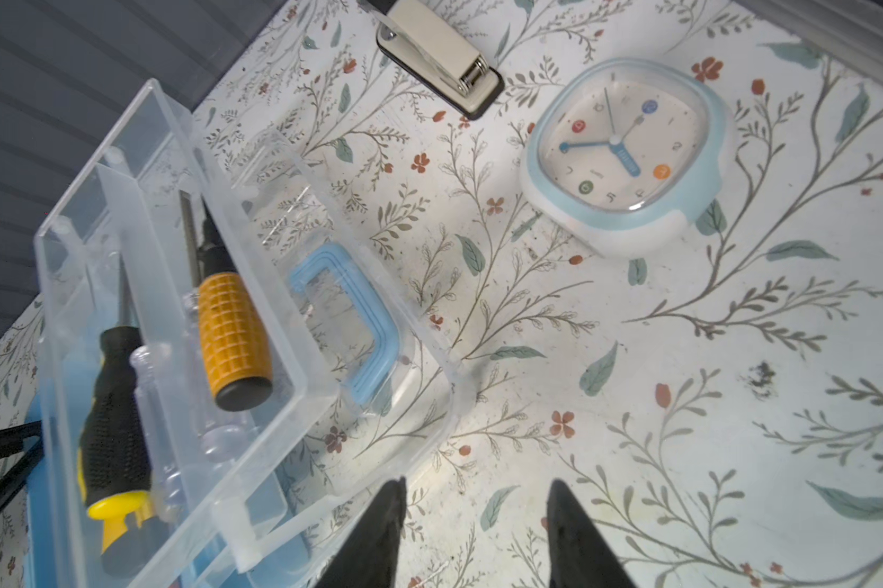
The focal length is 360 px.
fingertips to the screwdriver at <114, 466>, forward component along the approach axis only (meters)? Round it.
Roughly 0.04 m.
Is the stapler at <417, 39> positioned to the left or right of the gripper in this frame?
Left.
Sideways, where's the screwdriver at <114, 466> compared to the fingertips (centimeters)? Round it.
Left 14 cm.
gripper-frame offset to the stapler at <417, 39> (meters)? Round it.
Left 0.04 m / up 0.13 m / forward 0.24 m.
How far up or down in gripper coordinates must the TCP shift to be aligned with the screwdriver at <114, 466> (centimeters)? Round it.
Down 3 cm.
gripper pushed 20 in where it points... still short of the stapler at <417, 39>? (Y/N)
N.
